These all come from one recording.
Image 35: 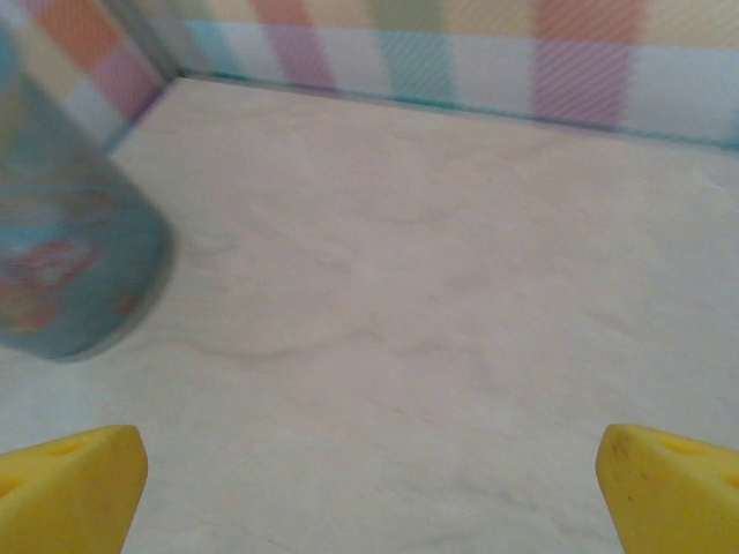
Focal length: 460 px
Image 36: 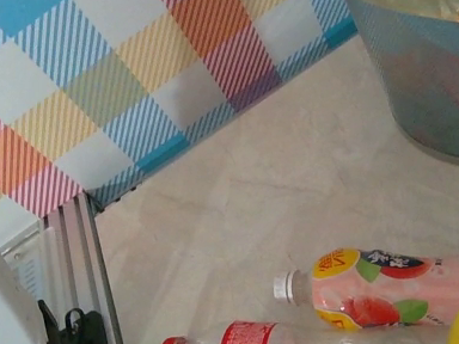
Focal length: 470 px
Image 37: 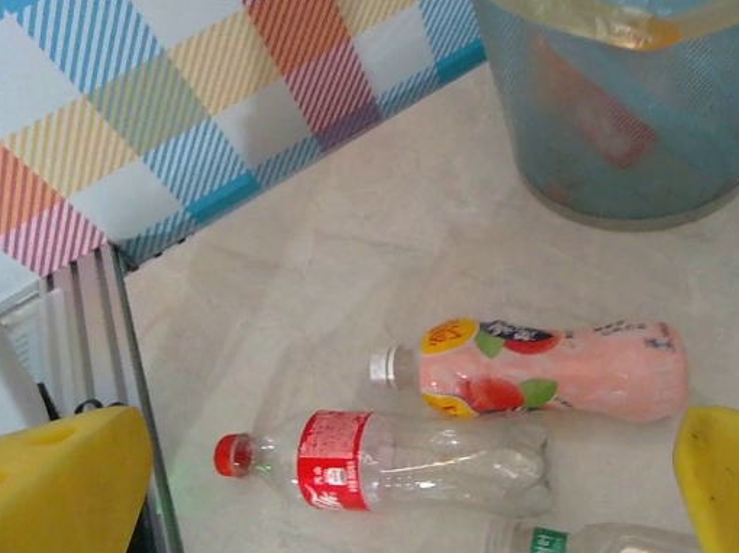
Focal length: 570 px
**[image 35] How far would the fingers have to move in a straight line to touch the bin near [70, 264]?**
411 millimetres

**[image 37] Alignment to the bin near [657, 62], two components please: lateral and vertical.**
right 139 millimetres and up 13 millimetres

